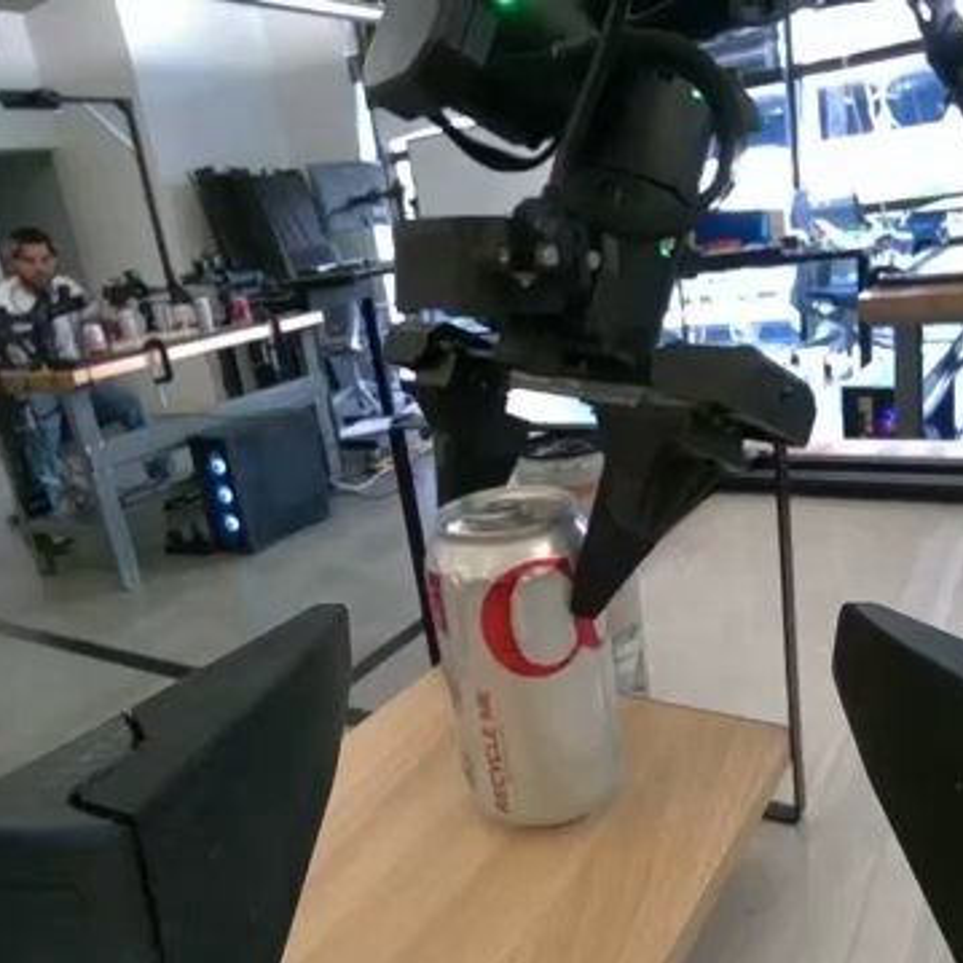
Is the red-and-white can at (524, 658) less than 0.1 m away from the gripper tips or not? no
